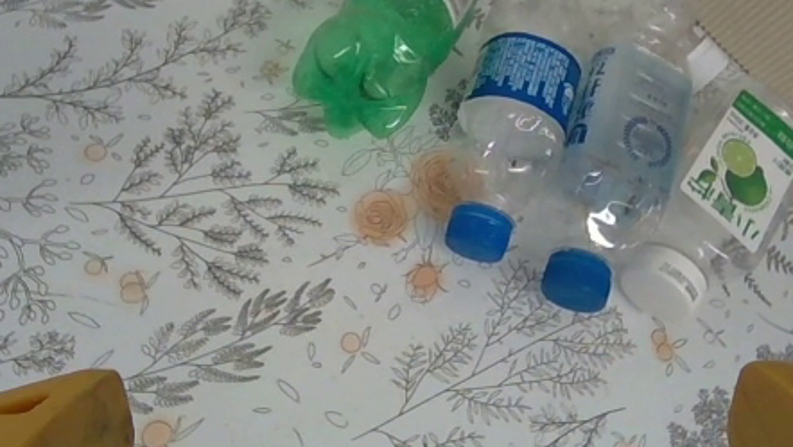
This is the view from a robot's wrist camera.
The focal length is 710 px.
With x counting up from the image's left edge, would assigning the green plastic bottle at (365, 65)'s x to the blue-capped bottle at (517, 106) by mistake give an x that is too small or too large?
too small
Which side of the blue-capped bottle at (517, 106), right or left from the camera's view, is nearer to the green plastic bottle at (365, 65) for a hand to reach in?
left
